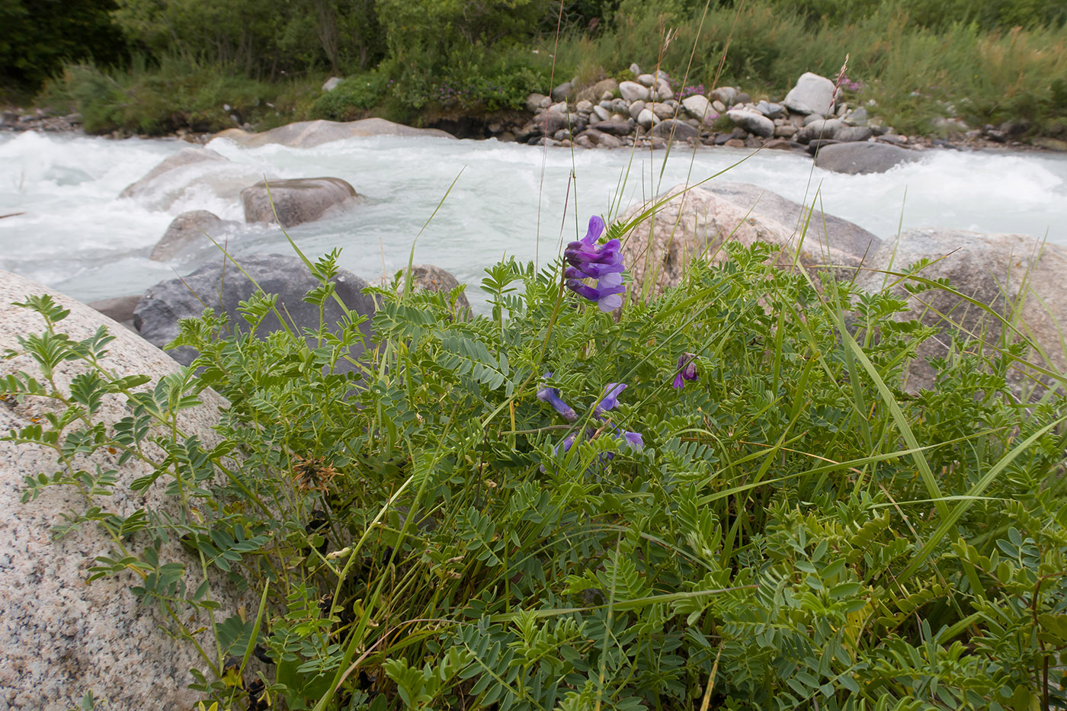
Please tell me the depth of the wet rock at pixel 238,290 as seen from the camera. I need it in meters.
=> Roughly 2.47 metres
